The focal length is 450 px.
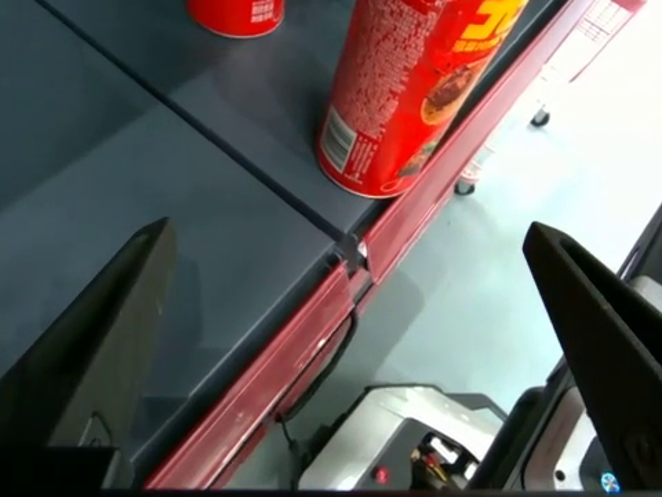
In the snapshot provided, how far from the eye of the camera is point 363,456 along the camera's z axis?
0.90 meters

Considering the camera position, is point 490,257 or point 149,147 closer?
point 149,147

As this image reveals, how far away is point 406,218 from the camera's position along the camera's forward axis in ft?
0.95

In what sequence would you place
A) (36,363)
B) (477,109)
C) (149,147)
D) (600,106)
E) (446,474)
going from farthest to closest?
(600,106)
(446,474)
(477,109)
(149,147)
(36,363)

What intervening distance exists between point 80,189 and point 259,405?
147 millimetres

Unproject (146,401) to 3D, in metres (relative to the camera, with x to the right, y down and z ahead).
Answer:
(-0.082, 0.068, 0.198)

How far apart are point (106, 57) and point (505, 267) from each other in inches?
51.23

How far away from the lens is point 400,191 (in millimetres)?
272

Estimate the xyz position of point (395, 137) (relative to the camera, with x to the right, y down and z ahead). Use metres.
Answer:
(0.032, -0.055, 0.226)

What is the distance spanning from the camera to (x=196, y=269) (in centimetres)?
22.9

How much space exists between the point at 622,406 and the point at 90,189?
0.24 m

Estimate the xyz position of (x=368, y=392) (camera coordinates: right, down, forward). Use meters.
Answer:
(0.081, 0.309, 0.963)

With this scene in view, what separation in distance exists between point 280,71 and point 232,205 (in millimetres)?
109

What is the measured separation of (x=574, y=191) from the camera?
1.58 meters

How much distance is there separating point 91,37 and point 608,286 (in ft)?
1.02

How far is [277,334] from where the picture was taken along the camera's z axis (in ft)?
0.74

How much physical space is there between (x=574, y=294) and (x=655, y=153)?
2055 millimetres

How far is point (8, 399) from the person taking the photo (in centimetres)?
7.0

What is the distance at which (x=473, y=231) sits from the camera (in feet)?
4.62

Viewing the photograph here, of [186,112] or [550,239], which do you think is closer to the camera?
[550,239]

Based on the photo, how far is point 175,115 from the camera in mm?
269

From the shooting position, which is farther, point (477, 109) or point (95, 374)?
point (477, 109)

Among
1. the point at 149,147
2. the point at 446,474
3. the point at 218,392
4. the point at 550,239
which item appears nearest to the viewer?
the point at 550,239
